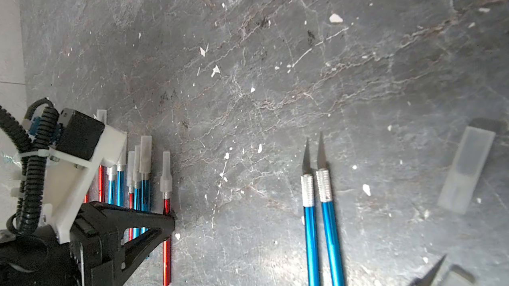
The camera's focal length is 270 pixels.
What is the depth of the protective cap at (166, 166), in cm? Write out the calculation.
True span ≈ 4.2 cm
Edges: (166, 151), (166, 192)
Span in the image = 192 − 151 = 41 px
Distance from the camera = focal length × true span / span in the image = 270 × 4.2 / 41 = 27.7 cm
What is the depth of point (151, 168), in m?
0.316
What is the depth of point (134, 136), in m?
0.334
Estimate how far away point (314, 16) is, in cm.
18.6
